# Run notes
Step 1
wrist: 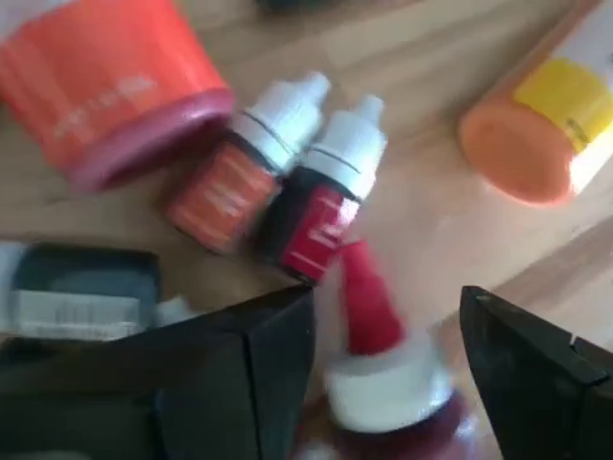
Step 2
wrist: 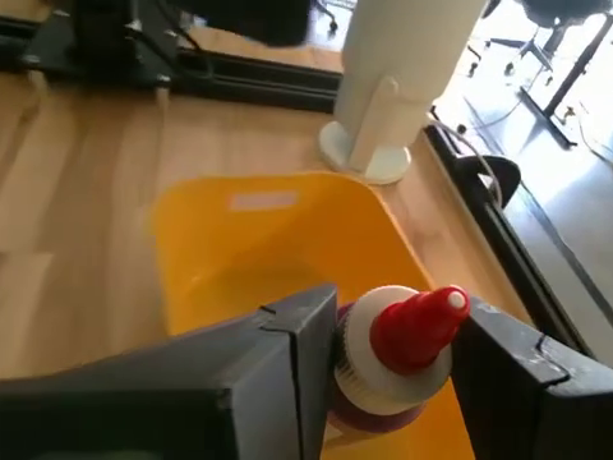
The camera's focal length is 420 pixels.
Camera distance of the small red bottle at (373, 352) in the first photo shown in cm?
9.1 centimetres
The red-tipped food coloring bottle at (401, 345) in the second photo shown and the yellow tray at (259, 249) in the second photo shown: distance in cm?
23.0 centimetres
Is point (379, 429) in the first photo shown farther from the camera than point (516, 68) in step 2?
no
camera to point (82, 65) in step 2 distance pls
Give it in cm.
41.5 centimetres
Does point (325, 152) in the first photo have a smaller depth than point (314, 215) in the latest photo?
yes
